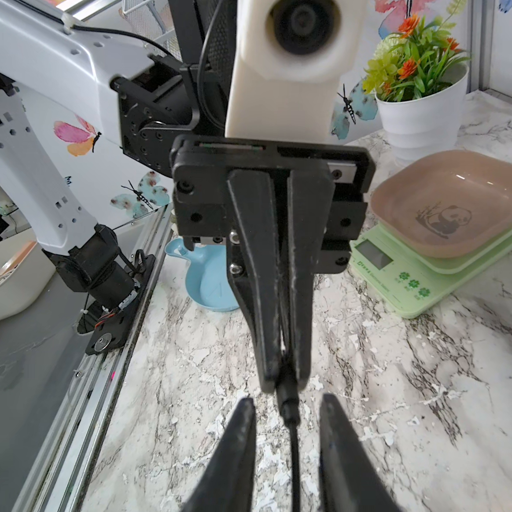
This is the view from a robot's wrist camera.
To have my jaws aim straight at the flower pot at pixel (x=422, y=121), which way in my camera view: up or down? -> up
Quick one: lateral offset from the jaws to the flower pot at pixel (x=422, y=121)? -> 0.202 m to the right
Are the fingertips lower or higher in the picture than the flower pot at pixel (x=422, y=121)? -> lower
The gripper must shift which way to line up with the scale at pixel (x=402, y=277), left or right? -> right
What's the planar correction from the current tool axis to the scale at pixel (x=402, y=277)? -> 0.137 m to the right; 0.090 m down
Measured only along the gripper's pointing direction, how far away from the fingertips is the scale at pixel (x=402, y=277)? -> 0.223 m
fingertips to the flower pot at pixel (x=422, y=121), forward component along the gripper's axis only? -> 0.392 m
